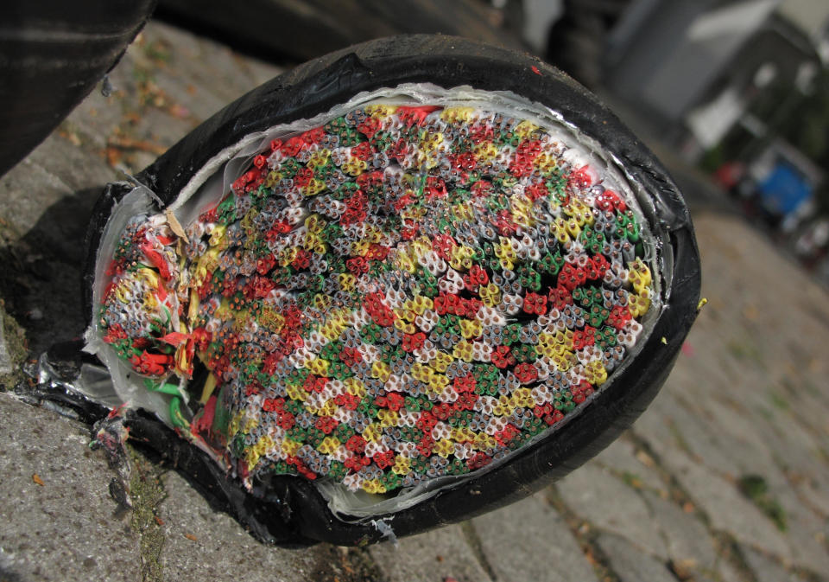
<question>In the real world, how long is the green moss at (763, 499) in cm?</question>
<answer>4.3</answer>
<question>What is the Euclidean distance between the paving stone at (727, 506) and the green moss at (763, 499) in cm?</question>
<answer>4.9</answer>
